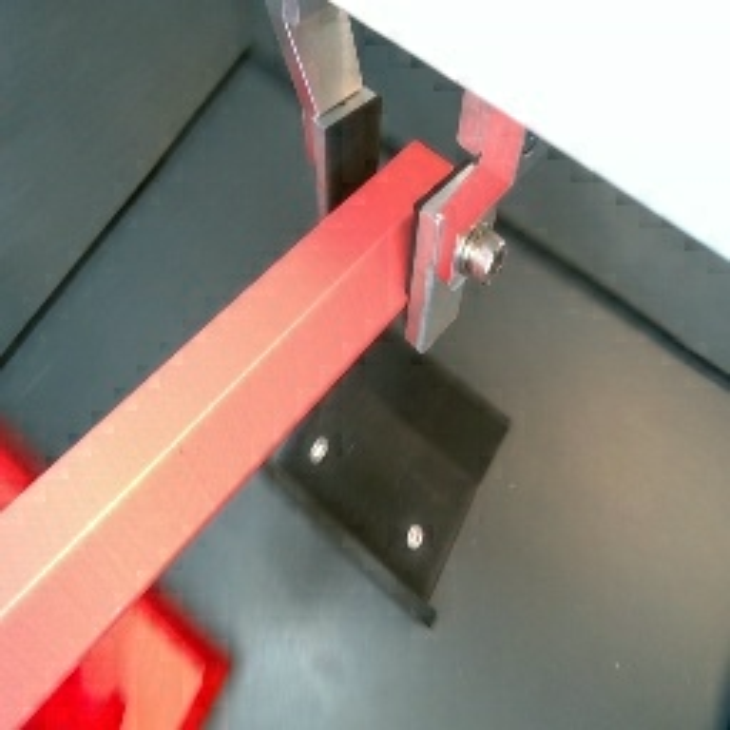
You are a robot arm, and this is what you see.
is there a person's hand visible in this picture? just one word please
no
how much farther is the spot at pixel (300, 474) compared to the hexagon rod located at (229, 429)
18.7 cm
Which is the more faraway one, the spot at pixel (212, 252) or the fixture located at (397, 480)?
the spot at pixel (212, 252)
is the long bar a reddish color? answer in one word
yes
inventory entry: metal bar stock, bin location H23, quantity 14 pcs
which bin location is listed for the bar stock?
the bar stock is listed in bin location H23.
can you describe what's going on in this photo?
a long reddish bar runs diagonally in from the lower left, with its end between two metal fingers. below it is a dark bracket with two shiny screws on a grey surface. there's a blurry bright red object at the lower left and a plain white area in the upper right corner.
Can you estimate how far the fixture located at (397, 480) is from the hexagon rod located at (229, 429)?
19.8 cm
